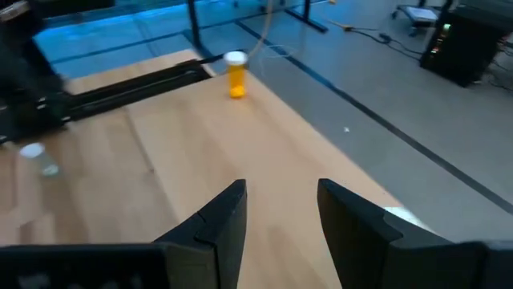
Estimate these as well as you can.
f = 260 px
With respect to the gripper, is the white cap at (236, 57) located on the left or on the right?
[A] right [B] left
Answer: B
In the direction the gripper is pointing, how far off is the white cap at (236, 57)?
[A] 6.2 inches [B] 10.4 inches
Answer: B
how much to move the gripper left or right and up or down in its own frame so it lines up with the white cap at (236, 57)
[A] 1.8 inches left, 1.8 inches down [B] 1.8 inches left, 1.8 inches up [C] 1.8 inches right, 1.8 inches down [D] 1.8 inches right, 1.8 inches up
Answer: B
